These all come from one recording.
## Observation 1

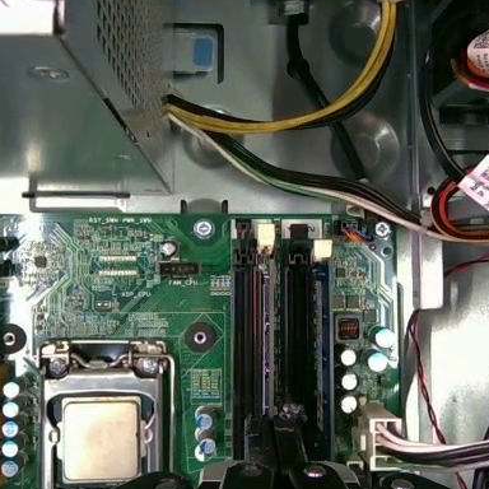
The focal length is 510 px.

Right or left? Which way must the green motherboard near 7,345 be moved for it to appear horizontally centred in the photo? right
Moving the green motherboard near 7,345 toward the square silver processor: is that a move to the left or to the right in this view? right
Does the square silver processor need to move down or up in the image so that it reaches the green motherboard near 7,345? up
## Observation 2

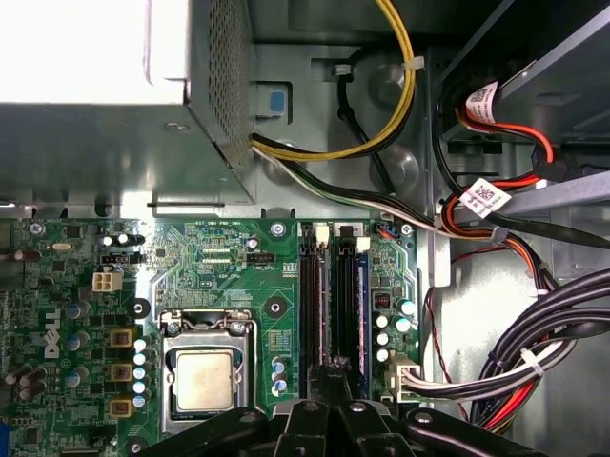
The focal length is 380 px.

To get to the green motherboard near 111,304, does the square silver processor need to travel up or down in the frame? up
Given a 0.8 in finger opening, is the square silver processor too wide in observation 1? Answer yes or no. yes
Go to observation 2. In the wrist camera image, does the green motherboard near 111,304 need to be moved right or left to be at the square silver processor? right
